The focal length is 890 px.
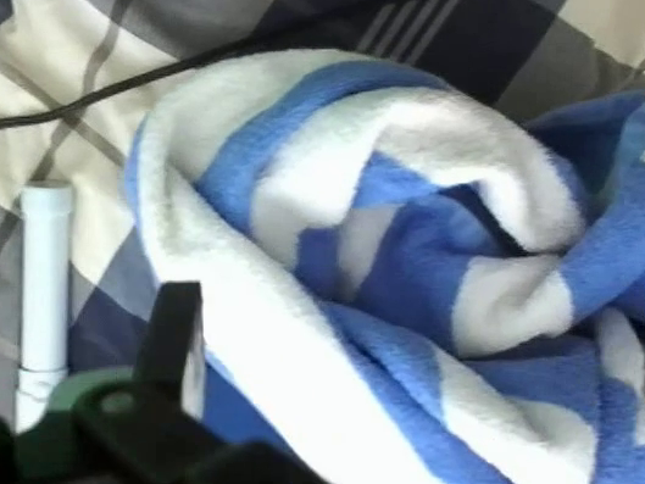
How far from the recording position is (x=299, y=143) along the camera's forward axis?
1.496 feet

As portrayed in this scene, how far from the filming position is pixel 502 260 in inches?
19.42

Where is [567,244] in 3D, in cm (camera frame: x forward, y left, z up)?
(49.3, -13.3, -0.1)

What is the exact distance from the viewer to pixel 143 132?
0.471 metres

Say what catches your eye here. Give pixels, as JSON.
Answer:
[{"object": "dark cord", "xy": [66, 111]}]

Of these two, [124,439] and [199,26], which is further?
[199,26]

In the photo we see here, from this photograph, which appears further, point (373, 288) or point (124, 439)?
point (373, 288)

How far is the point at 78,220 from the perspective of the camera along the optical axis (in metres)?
0.583

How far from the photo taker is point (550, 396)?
45.9 centimetres

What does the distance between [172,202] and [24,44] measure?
0.645ft

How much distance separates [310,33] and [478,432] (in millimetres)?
266

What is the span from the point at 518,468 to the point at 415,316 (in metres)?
0.099

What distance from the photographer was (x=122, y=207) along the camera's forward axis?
576 millimetres

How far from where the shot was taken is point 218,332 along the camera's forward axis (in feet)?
1.559

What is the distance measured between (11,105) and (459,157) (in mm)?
310

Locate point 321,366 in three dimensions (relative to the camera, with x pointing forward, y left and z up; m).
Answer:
(0.462, 0.001, -0.064)

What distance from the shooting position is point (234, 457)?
0.097 metres

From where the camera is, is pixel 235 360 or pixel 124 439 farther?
pixel 235 360
